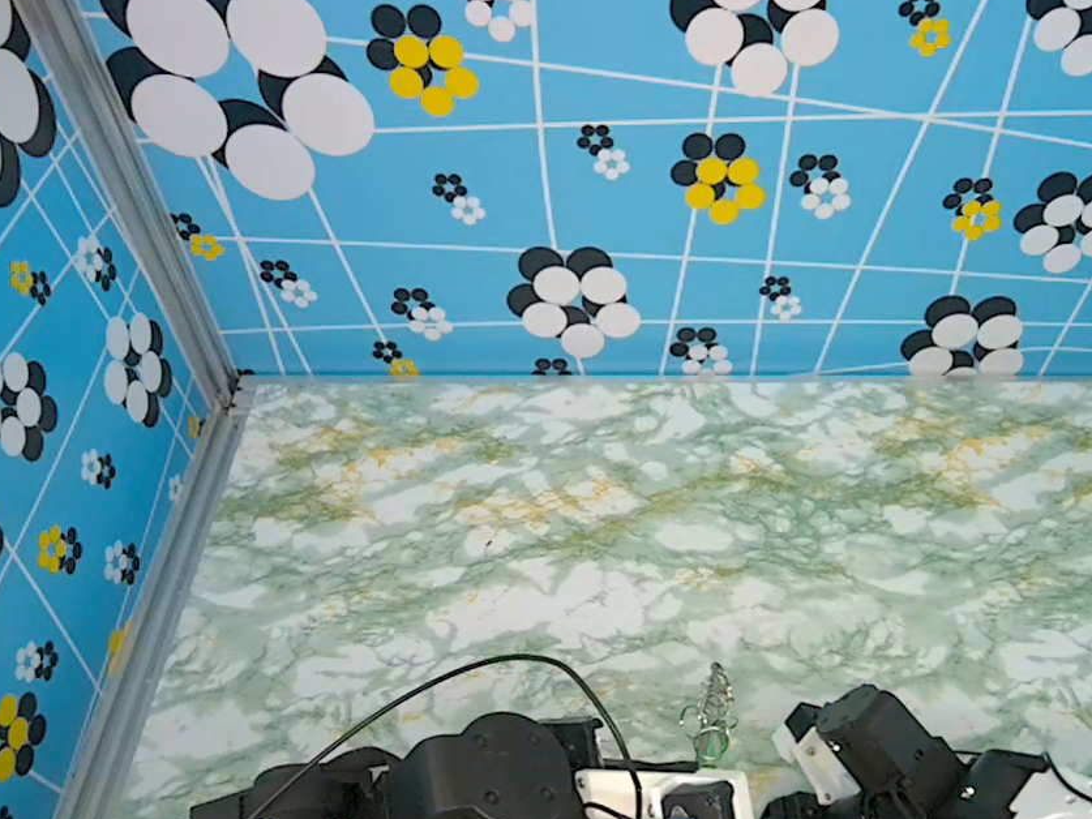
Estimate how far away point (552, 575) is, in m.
1.05
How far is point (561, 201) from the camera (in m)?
1.08
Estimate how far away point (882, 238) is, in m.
1.10
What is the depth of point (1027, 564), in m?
1.05
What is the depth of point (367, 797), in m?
0.47
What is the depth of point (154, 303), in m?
1.11
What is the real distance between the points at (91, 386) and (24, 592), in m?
0.23
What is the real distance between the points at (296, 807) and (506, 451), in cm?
73.0
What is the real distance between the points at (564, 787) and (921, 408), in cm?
88.8
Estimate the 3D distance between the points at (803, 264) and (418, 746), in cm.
84.8
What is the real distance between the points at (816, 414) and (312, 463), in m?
0.61
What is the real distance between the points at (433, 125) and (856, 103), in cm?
43.4
